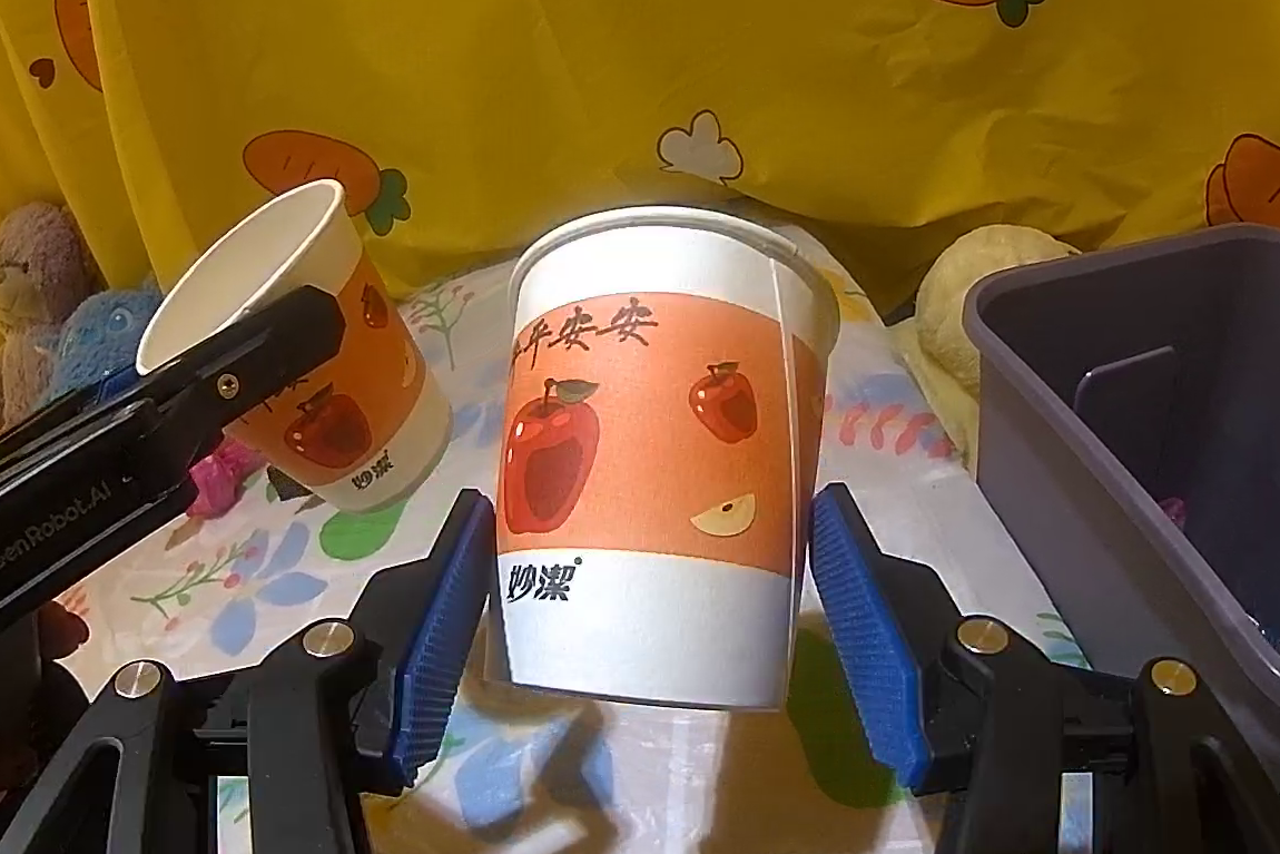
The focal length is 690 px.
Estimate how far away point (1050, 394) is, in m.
0.191
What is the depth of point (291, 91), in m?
0.520
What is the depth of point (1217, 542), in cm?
30.9
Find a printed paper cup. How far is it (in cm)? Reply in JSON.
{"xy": [677, 336], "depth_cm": 11.1}
